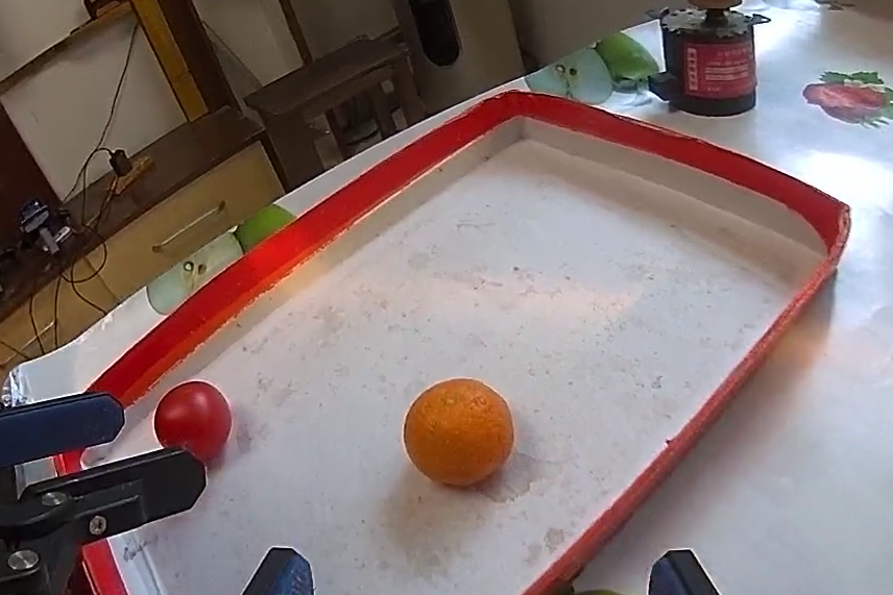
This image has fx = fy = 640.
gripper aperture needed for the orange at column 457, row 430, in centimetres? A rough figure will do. Around 3 centimetres across.
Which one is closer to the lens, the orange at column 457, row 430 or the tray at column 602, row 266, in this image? Looks like the orange.
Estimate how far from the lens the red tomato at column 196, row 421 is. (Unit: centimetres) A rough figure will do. Approximately 23 centimetres.
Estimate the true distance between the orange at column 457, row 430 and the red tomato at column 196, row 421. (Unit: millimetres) They're about 106 millimetres apart.
